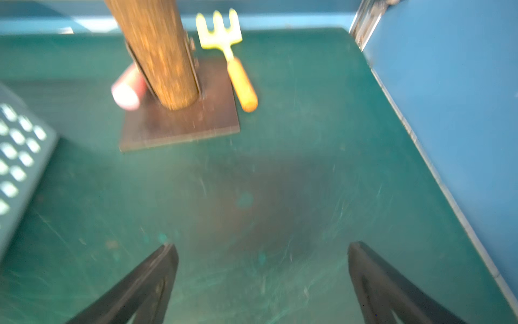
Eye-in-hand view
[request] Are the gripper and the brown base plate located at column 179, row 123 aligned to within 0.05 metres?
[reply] no
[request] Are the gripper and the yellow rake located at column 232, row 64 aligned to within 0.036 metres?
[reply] no
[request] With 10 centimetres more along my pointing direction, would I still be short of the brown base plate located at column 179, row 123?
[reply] yes
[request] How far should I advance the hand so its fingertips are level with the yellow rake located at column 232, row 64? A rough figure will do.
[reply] Roughly 25 centimetres.
